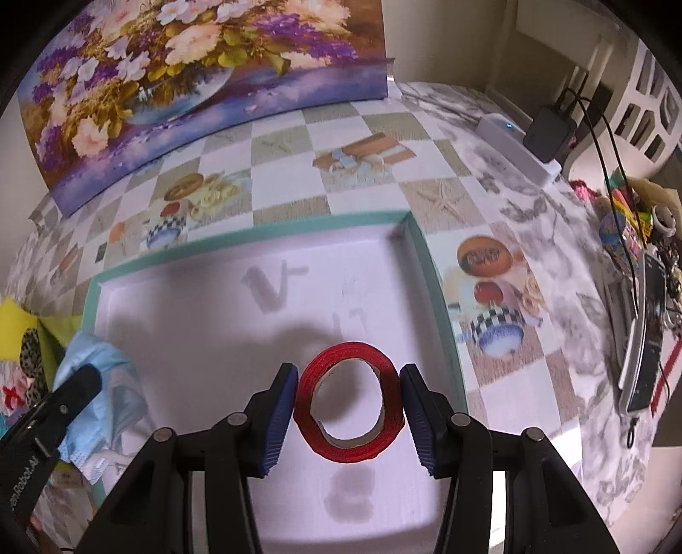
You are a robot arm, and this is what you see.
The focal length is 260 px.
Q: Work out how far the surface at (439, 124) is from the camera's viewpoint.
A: 25.9 cm
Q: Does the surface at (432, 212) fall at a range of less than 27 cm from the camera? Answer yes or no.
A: yes
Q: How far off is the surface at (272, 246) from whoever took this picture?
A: 18.5 cm
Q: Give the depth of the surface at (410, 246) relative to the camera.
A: 17.9 cm
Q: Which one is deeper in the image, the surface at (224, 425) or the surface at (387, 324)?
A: the surface at (387, 324)
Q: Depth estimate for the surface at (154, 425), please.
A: 14.4 cm
